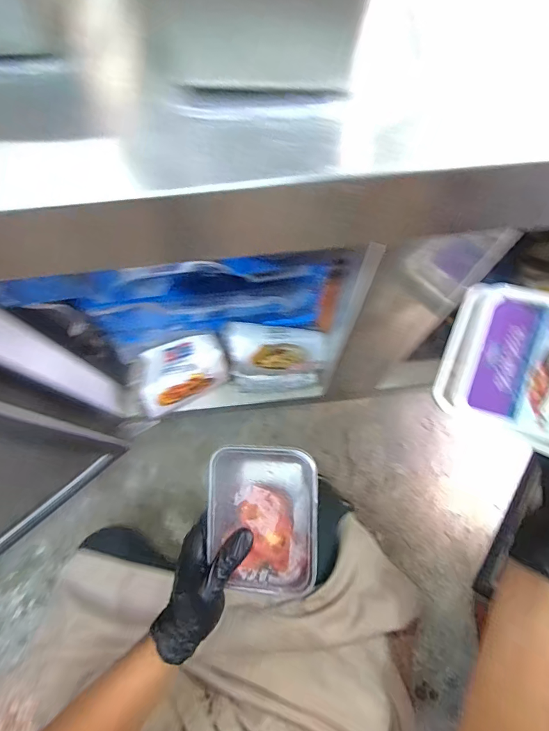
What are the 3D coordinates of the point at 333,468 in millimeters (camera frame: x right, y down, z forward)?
(131, 227, 866)

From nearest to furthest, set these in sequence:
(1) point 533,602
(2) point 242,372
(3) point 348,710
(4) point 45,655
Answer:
(1) point 533,602 → (3) point 348,710 → (4) point 45,655 → (2) point 242,372

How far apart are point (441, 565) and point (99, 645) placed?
2.249 feet

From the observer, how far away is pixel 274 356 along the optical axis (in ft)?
2.122

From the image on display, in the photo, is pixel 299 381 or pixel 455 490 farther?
pixel 455 490

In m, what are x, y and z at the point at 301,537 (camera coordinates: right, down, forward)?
(0.025, 0.161, 0.367)

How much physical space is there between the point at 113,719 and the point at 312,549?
0.243 metres

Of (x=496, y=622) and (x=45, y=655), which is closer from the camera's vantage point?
(x=496, y=622)

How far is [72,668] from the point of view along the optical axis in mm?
508

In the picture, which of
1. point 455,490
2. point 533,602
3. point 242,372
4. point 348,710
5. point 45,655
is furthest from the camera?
point 455,490

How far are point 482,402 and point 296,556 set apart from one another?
25.7cm

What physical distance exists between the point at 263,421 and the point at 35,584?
60.6 centimetres

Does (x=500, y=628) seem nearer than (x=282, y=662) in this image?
Yes

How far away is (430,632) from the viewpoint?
2.689 feet

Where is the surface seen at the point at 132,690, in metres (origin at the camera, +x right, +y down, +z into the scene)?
(-0.134, 0.307, 0.370)

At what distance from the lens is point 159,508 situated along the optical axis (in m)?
0.904

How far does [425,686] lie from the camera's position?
77.5 cm

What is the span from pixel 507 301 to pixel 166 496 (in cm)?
79.4

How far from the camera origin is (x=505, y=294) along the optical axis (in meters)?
0.434

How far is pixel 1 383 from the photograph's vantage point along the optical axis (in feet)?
1.604

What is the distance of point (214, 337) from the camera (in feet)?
2.111

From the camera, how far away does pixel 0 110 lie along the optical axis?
197mm

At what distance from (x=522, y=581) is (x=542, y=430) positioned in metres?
0.151
